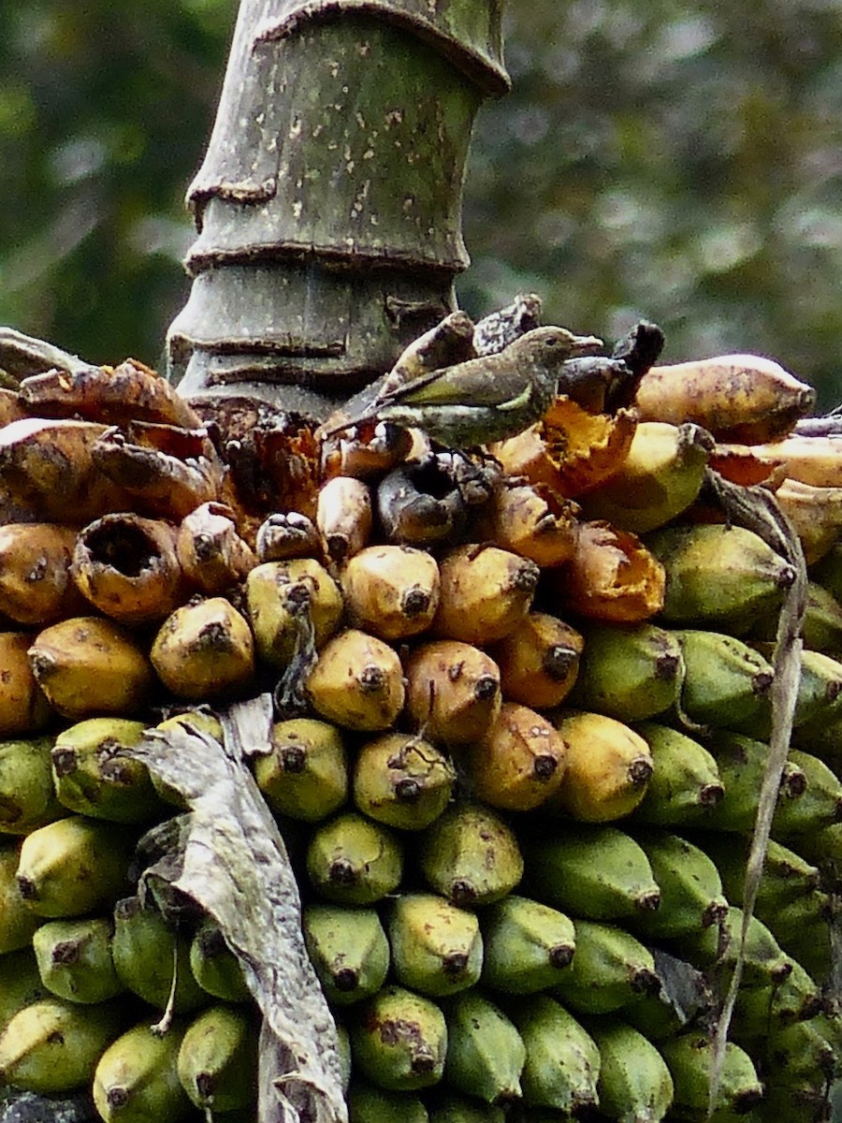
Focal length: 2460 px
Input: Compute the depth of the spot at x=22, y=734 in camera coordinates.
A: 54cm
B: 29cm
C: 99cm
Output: C: 99cm
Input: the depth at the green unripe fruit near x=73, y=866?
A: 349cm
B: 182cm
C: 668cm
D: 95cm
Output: D: 95cm
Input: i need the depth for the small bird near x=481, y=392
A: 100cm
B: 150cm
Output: A: 100cm
